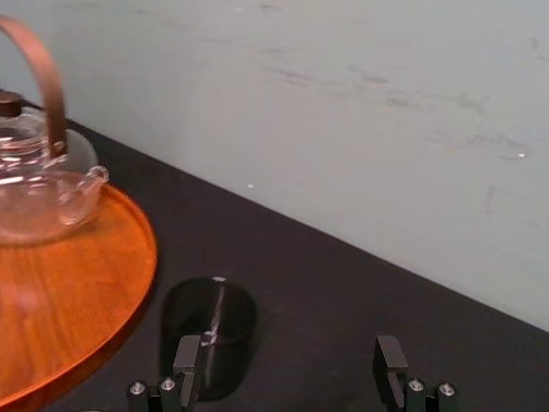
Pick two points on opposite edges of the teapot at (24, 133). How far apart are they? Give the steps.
Actual size ≈ 17.3 cm
Edges: (3, 244), (42, 45)
Size in pixels = sqrt((42 - 3)^2 + (244 - 45)^2) = 203 px
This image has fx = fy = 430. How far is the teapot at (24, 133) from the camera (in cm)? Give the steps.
Depth = focal length * actual size / size in pixels = 430 * 17.3 / 203 = 36.6 cm
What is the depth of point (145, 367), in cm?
31.0
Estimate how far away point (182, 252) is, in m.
0.43
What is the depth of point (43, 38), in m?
0.63
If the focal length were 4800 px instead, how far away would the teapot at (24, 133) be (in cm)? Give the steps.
Depth = focal length * actual size / size in pixels = 4800 * 17.3 / 203 = 409.1 cm
